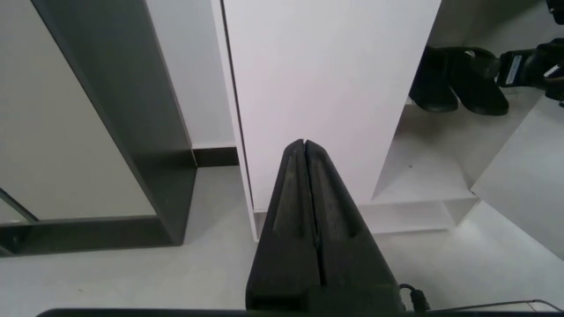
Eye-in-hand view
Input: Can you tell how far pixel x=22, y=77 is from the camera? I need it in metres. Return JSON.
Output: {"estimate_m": 0.392}
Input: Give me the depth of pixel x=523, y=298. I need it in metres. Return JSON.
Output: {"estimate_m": 0.678}
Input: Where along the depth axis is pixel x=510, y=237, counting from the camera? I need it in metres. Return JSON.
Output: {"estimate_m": 0.772}
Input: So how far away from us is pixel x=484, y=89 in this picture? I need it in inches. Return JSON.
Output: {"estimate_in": 20.3}
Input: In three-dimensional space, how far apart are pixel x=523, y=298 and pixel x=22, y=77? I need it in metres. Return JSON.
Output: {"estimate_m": 1.094}
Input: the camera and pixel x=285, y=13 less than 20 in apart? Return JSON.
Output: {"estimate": true}
